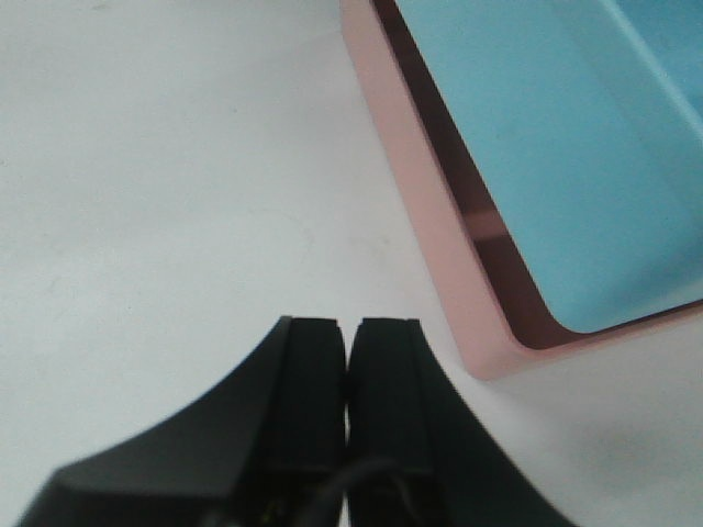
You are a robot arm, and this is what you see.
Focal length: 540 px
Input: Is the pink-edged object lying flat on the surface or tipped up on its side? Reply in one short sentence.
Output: It is lying flat on the white surface.
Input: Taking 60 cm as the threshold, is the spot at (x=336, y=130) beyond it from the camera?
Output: no
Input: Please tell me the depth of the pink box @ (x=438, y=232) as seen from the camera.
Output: 30.6 cm
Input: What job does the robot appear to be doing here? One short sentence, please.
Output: It may be about to work with the pink and blue box-like object, but the exact task isn't clear.
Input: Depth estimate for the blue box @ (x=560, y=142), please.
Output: 19.3 cm
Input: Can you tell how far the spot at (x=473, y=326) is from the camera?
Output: 28.7 cm
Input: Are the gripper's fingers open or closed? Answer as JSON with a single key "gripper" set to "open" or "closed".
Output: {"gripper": "closed"}
